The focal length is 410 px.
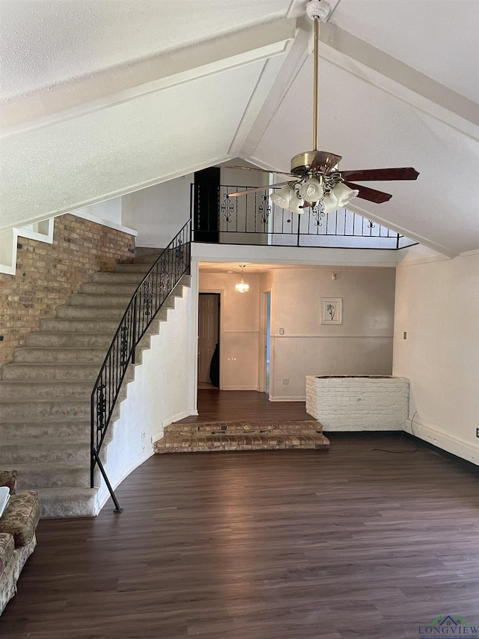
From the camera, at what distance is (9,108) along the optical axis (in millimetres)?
2607

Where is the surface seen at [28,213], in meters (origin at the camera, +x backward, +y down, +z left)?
(-4.32, -1.12, 2.23)

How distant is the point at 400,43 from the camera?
9.18 feet

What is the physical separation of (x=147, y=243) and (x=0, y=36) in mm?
6431

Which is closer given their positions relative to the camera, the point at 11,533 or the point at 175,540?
the point at 11,533

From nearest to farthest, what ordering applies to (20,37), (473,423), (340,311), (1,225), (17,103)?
(20,37), (17,103), (1,225), (473,423), (340,311)

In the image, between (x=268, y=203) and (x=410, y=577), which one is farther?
(x=268, y=203)

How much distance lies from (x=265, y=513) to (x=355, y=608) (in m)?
1.45

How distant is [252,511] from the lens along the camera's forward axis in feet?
13.6

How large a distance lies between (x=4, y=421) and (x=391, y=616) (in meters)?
4.10

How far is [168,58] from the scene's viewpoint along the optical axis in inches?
111

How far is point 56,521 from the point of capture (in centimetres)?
386

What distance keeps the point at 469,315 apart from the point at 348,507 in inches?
126

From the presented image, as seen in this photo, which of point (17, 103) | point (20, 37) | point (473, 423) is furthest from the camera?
point (473, 423)

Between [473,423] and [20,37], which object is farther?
[473,423]

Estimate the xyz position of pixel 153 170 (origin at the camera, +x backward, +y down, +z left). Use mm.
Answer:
(-4688, -1708, 991)

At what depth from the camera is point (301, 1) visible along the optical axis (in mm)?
2709

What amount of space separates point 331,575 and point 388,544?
0.76 m

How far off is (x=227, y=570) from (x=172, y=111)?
3.73m

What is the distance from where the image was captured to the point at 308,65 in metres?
3.39

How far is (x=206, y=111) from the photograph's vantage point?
3818 mm

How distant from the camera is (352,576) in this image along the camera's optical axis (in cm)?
310

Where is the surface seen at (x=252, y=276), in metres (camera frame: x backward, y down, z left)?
(-9.69, -1.01, -0.31)
